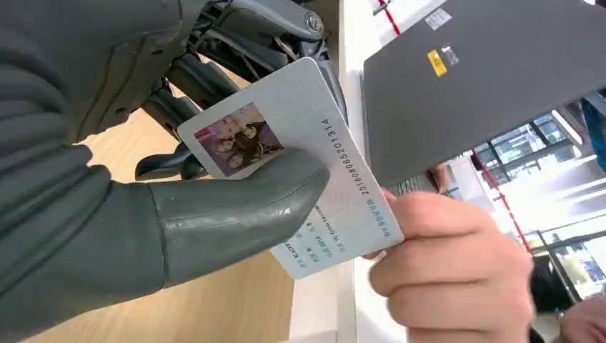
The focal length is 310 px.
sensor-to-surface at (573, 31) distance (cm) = 29.4
